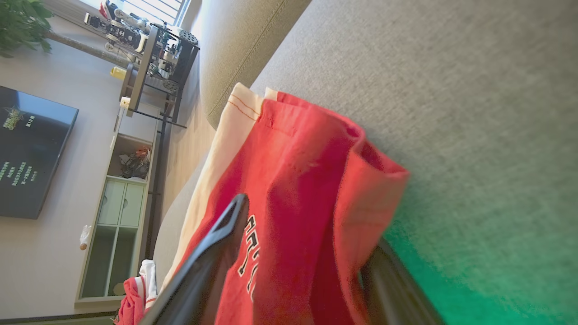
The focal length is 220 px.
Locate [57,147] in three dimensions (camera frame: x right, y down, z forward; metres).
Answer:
(-1.964, -0.109, 1.818)

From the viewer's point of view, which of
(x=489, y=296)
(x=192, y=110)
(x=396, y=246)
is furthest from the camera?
(x=192, y=110)

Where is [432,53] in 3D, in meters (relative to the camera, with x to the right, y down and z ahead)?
(0.058, -0.043, 0.089)

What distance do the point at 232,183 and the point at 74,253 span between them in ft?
7.666

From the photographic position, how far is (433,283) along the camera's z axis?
0.239 feet

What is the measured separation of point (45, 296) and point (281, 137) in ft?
7.813

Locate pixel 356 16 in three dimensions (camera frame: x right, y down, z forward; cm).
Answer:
(4.0, -8.6, 13.1)

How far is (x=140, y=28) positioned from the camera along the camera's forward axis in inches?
78.07

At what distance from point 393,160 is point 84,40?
3377 millimetres

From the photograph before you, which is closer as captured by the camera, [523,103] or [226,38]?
[523,103]

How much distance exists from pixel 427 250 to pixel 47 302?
7.955ft

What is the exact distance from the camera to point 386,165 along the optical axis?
0.275 ft

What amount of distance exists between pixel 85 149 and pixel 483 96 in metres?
2.735

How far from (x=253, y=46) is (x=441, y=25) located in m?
0.365

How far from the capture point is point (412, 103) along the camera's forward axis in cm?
9.1

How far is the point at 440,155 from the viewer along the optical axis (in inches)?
3.09

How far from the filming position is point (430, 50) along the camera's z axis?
0.090 m

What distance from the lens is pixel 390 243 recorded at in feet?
0.278

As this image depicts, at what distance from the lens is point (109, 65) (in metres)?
2.471

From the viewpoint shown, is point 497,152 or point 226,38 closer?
point 497,152

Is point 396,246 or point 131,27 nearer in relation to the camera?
point 396,246

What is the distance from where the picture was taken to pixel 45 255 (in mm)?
1550

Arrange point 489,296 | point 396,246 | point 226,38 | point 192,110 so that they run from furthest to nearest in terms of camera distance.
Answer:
point 192,110
point 226,38
point 396,246
point 489,296
